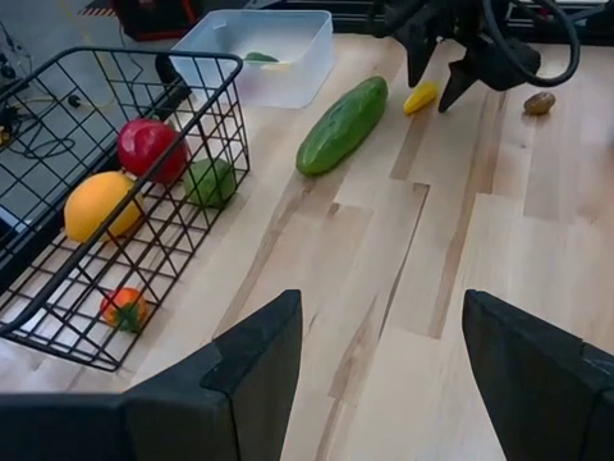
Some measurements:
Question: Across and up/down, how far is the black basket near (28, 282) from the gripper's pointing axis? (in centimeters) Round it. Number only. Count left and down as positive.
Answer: 32, 13

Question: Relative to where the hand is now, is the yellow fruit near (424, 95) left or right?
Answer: right

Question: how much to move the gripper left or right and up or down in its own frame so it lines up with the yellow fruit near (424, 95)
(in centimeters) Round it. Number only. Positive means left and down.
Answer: -8, -4

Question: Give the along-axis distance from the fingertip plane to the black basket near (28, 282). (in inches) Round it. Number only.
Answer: 10

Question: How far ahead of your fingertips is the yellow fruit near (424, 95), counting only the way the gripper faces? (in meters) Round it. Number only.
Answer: 0.41

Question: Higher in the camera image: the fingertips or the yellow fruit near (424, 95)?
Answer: the yellow fruit near (424, 95)

